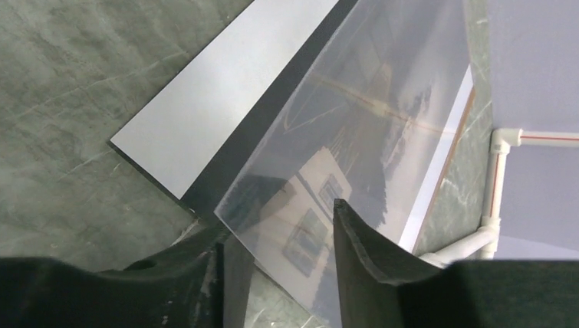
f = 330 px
(1) Can you tell if the spot at pixel <416, 210> is closer to the camera than the spot at pixel <343, 6>? Yes or no?
Solution: No
(2) Figure out the depth difference between the spot at pixel <402, 56> and the closer spot at pixel <90, 255>
Roughly is fine. Don't use digits.
Solution: Sixteen centimetres
(3) How far is the spot at pixel <510, 123> from me, looking through this camera? Roughly is fine. Don't use digits.
Solution: Sixty centimetres
